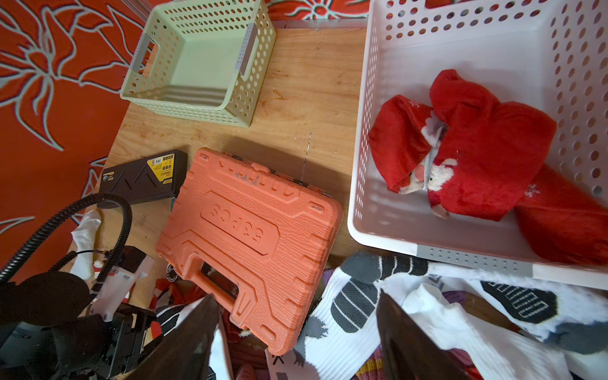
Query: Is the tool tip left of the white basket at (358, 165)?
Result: Yes
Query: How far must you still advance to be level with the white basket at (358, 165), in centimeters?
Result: Something like 16.4 cm.
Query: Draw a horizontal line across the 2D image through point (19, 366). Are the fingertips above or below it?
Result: In the 2D image, the fingertips are above point (19, 366).
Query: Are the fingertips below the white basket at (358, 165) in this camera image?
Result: Yes.
